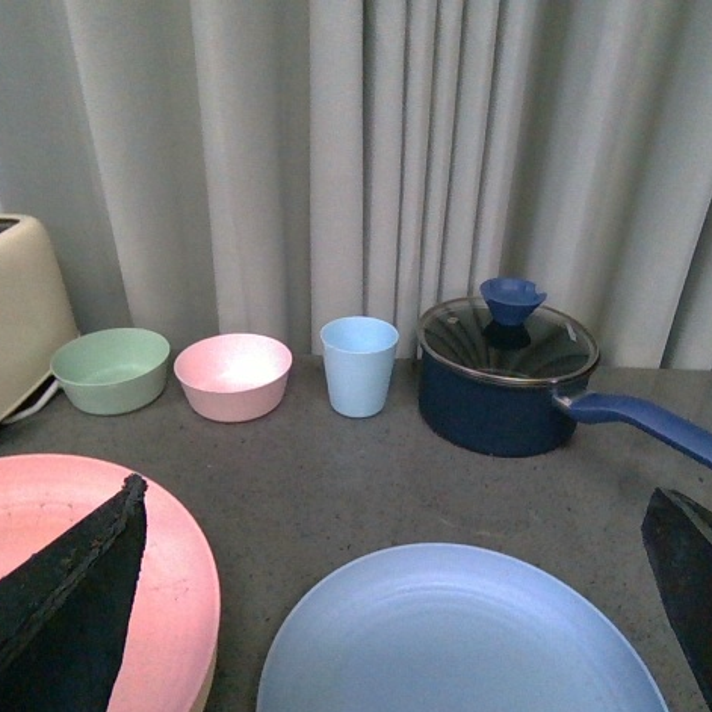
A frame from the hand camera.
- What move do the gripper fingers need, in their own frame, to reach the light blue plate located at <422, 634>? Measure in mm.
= right: 43, down: 266 and forward: 170
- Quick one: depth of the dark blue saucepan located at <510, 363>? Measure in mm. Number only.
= 521
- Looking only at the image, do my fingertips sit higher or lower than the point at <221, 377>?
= lower
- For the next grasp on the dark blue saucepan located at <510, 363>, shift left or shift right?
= right
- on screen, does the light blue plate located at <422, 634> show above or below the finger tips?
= below
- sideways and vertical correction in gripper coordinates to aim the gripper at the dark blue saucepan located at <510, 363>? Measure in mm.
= right: 137 and down: 186
